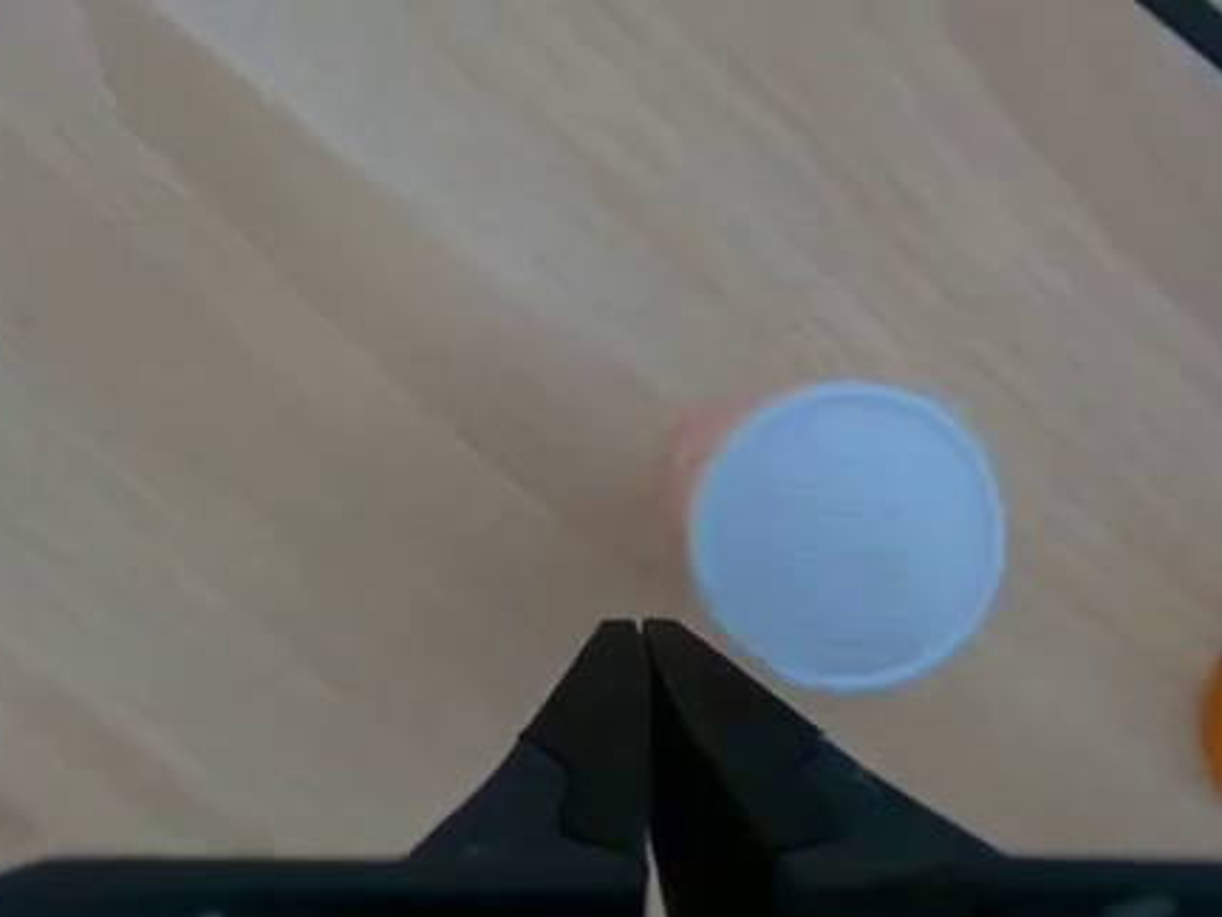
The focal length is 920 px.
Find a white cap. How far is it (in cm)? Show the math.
Pixel: (844, 499)
Endpoints: (691, 536), (1002, 536)
Size in pixels = 1002 - 691 = 311 px
Actual size: about 2.6 cm
Depth = focal length * actual size / size in pixels = 920 * 2.6 / 311 = 7.7 cm
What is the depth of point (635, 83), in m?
0.130
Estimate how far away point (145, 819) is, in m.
0.146
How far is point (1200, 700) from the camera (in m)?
0.135
